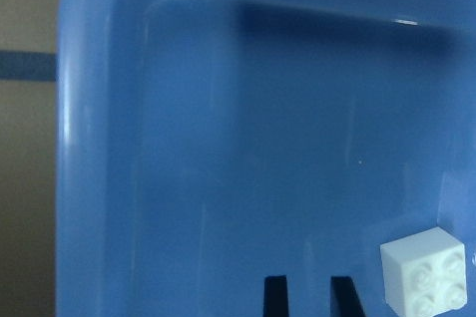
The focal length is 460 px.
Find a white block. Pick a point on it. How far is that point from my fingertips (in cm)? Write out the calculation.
Where the fingertips would meet: at (308, 306), depth ≈ 16.0 cm
White block: at (424, 263), depth ≈ 20.0 cm
Forward = object depth - fingertip depth = 20.0 - 16.0 = 4.0 cm
Right of the fingertips ≈ 5.3 cm
Down from the fingertips ≈ -0.4 cm
Total distance = √(forward² + right² + down²) = √(4.0² + 5.3² + (-0.4)²) = 6.7 cm
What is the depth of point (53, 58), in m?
0.159
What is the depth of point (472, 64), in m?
0.207
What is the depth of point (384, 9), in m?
0.183
